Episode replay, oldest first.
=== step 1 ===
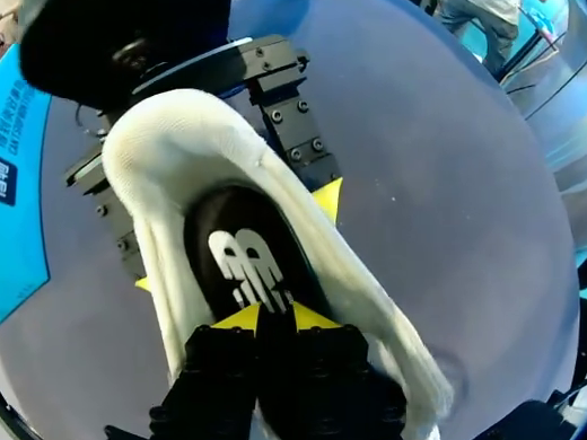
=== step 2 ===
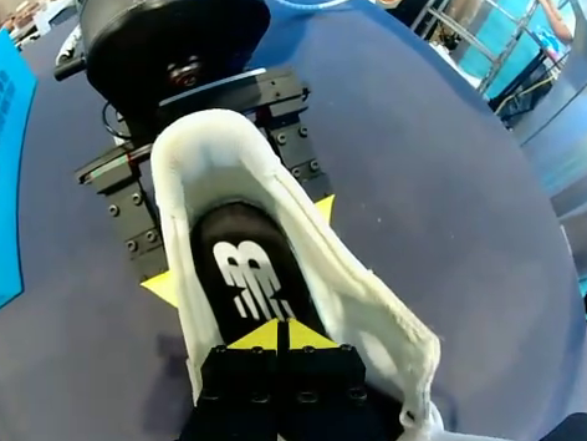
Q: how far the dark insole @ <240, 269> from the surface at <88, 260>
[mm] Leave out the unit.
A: 146
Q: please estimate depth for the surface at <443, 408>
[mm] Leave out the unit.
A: 158
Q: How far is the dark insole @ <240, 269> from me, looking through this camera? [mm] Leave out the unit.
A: 134
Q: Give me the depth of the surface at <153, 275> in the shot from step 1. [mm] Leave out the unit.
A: 74
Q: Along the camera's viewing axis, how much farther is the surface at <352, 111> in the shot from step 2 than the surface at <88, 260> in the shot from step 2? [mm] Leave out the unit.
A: 82
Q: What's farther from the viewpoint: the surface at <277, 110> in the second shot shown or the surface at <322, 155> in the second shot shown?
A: surface at <322, 155> in the second shot shown
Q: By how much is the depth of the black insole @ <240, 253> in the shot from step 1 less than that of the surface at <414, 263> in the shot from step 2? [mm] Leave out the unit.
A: 83
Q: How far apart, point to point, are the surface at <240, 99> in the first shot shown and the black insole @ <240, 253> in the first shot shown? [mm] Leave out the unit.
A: 143
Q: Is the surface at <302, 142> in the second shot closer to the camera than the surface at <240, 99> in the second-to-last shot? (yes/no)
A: yes
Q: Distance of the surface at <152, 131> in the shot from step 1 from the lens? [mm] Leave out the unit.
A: 53
